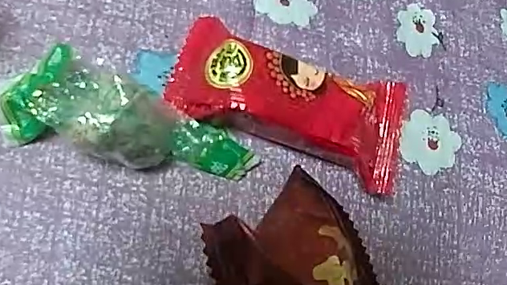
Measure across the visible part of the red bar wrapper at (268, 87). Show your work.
Real span ≈ 6.9 cm
Opposite edges: (180, 50), (399, 144)
Span in pixels = √((399 - 180)² + (144 - 50)²) = 238 px
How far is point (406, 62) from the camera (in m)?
0.164
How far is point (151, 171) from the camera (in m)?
0.130
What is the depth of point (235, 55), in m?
0.127
